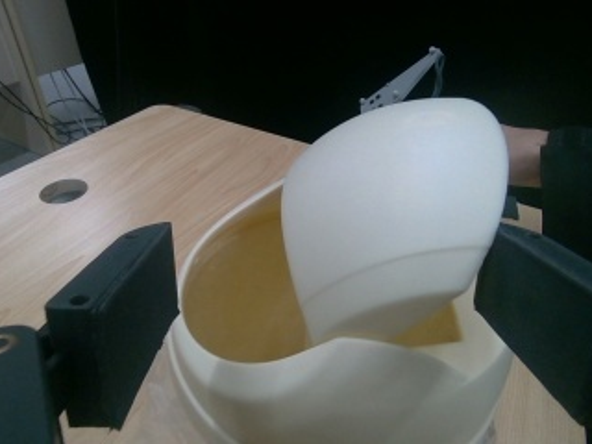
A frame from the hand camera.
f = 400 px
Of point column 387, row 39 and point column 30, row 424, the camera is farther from point column 387, row 39.
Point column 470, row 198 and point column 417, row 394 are 0.054 m apart.
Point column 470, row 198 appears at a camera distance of 0.086 m.
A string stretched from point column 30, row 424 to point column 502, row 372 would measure 0.117 m.
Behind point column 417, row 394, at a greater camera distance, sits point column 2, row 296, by 0.217 m.
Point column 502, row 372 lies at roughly 0.117 m from the camera.
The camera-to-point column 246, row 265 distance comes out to 0.180 m.
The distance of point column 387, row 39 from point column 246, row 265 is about 0.772 m.
